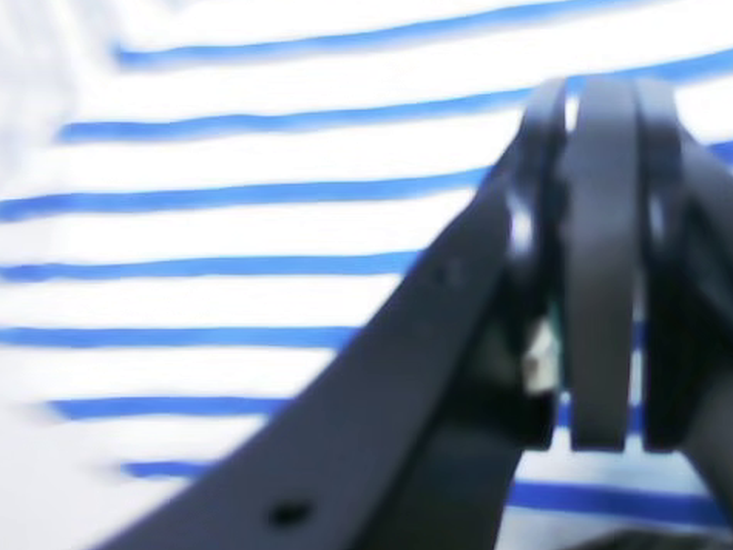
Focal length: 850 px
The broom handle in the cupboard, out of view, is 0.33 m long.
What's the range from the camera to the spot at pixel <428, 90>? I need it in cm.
The spot at pixel <428, 90> sits about 19.0 cm away.
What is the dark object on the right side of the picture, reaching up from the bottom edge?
Your gripper
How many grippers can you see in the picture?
One gripper
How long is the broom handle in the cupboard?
0.33 m
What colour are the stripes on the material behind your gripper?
The stripes are blue.
